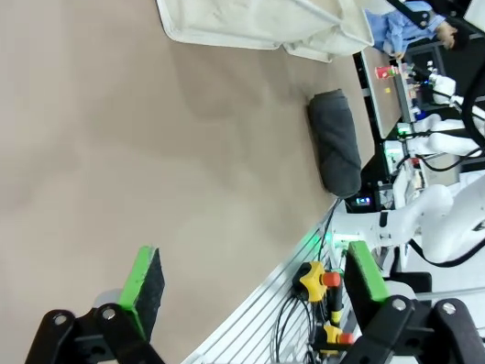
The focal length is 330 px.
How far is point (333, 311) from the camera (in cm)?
87.4
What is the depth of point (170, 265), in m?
0.300
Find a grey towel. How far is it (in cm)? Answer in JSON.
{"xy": [335, 141], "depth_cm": 60.7}
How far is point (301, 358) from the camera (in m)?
0.754
